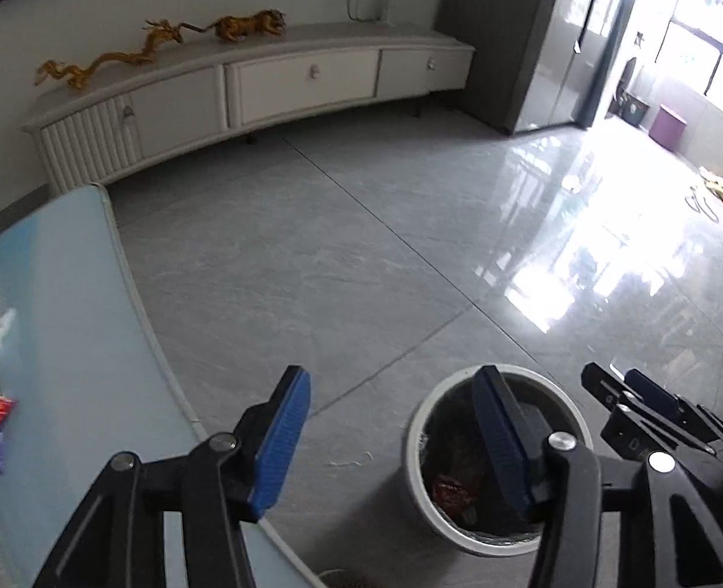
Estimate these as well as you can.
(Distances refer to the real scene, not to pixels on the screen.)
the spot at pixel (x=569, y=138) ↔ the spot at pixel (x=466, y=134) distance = 32 in.
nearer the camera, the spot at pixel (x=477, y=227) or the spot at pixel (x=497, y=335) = The spot at pixel (x=497, y=335).
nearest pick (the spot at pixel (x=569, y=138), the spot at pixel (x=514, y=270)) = The spot at pixel (x=514, y=270).
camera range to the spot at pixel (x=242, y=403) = 25 in.
